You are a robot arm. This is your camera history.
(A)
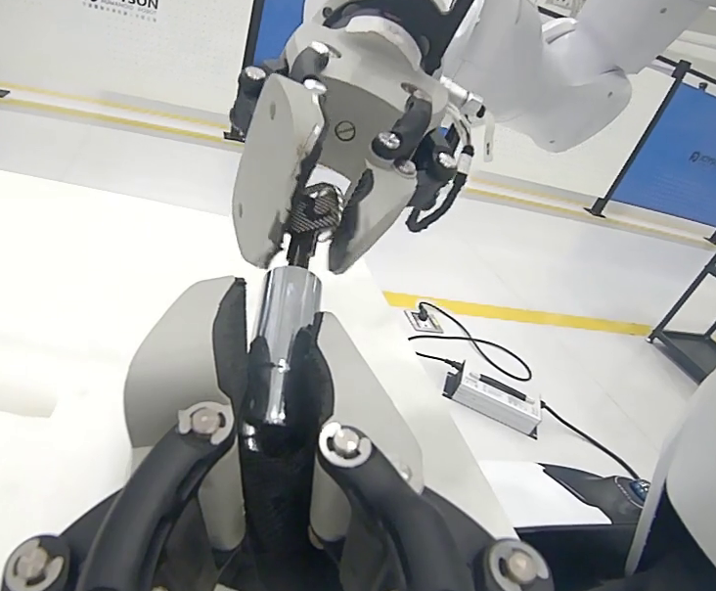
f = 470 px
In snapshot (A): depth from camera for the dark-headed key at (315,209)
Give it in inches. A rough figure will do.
The distance between the lens and the dark-headed key at (315,209) is 6in.
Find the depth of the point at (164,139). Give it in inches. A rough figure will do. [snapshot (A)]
Along the camera's viewing axis, the point at (164,139) is 103in out.
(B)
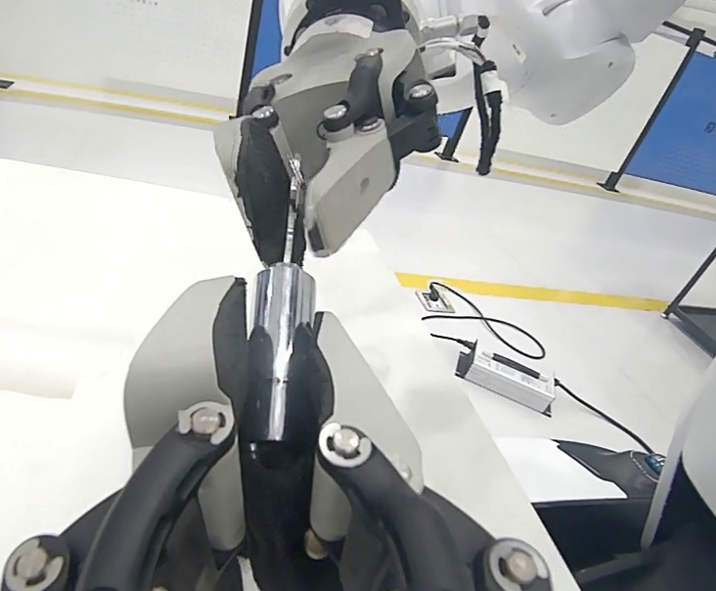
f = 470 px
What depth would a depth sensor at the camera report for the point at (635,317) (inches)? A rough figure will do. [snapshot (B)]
The point at (635,317) is at a depth of 90in.
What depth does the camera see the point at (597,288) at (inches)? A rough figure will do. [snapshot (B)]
From the lens, the point at (597,288) is about 95in away.
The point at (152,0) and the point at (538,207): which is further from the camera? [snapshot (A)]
For the point at (152,0) versus the point at (538,207), the deeper object is the point at (538,207).
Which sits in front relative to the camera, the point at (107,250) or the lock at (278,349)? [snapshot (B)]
Between the point at (107,250) and the lock at (278,349), the one more in the foreground is the lock at (278,349).
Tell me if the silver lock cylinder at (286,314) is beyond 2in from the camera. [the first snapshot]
yes
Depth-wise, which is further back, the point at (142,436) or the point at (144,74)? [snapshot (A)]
From the camera's viewpoint, the farther of the point at (142,436) and the point at (144,74) is the point at (144,74).
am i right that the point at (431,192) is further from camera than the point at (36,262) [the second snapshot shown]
yes
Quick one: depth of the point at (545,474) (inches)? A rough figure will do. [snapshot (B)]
The point at (545,474) is at a depth of 29in.
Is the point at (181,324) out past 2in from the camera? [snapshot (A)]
yes
